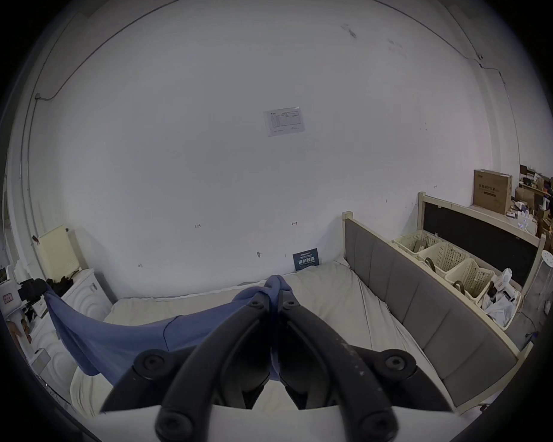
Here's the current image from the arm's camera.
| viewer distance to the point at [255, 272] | 1141 millimetres |
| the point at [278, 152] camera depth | 944 millimetres |
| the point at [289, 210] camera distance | 1051 millimetres |
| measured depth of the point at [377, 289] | 689 millimetres |
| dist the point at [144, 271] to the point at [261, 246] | 978 millimetres |
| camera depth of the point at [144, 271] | 1046 millimetres |
